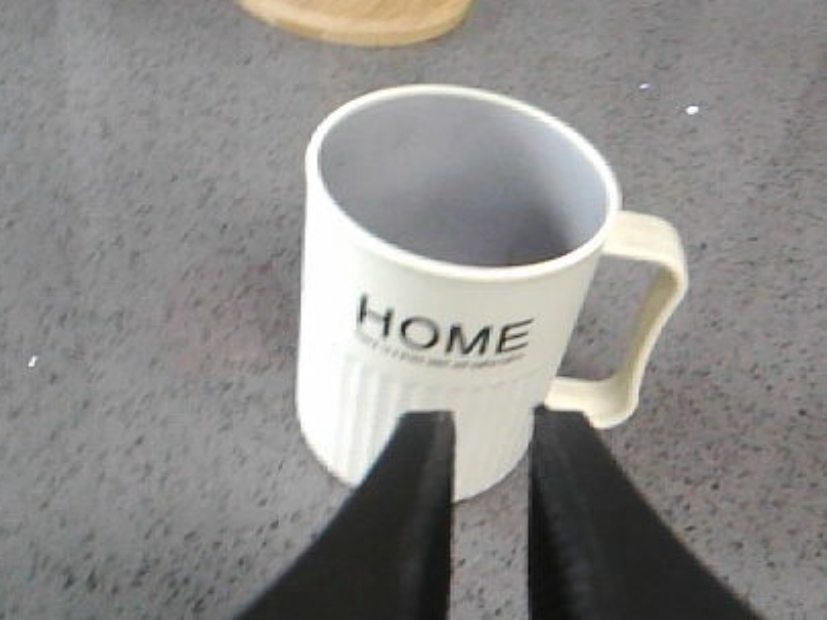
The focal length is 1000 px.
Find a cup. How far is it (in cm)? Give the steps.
Position in the image: (461, 211)
Endpoints: (485, 487), (501, 94)
Apparent span = sqrt((501 - 485)^2 + (487 - 94)^2) = 393 px
True span: about 11.6 cm
Depth = focal length * true span / apparent span = 1000 * 11.6 / 393 = 29.5 cm
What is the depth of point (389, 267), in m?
0.235
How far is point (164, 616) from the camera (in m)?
0.258
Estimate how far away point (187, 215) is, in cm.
37.4
